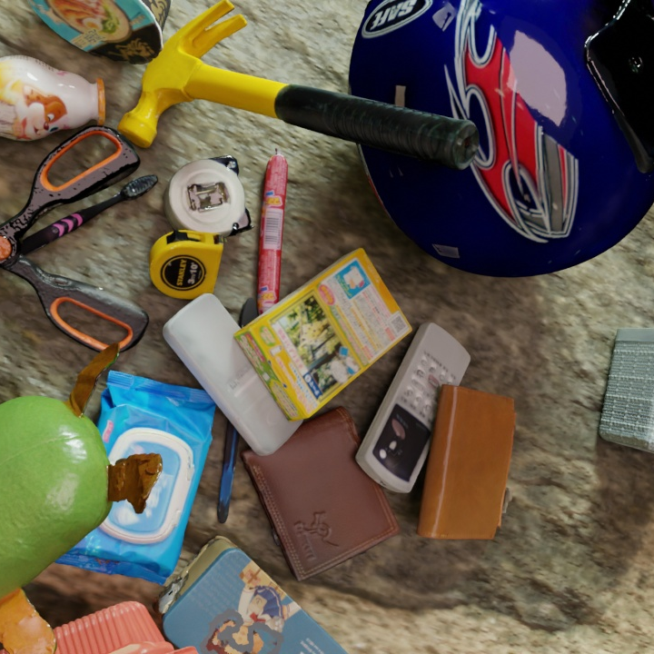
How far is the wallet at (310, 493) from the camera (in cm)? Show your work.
Edge pixels: (301, 424), (358, 554)
Actual size parallel to the image plane ≈ 12.0 cm
Size in the image = √((358 - 301)² + (554 - 424)²) = 142 px
Focal length ≈ 830 px
Distance = focal length × actual size / size in the image = 830 × 12.0 / 142 = 70.1 cm
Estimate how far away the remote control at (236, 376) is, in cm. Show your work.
Edge pixels: (182, 307), (287, 440)
Actual size parallel to the image plane ≈ 13.6 cm
Size in the image = √((287 - 182)² + (440 - 307)²) = 169 px
Distance = focal length × actual size / size in the image = 830 × 13.6 / 169 = 66.8 cm
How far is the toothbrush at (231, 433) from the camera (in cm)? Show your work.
Edge pixels: (251, 296), (218, 520)
Actual size parallel to the image plane ≈ 18.9 cm
Size in the image = √((251 - 218)² + (520 - 296)²) = 226 px
Distance = focal length × actual size / size in the image = 830 × 18.9 / 226 = 69.4 cm
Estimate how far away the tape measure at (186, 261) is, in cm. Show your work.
Edge pixels: (148, 263), (220, 263)
Actual size parallel to the image plane ≈ 5.7 cm
Size in the image = 220 - 148 = 72 px
Distance = focal length × actual size / size in the image = 830 × 5.7 / 72 = 65.7 cm
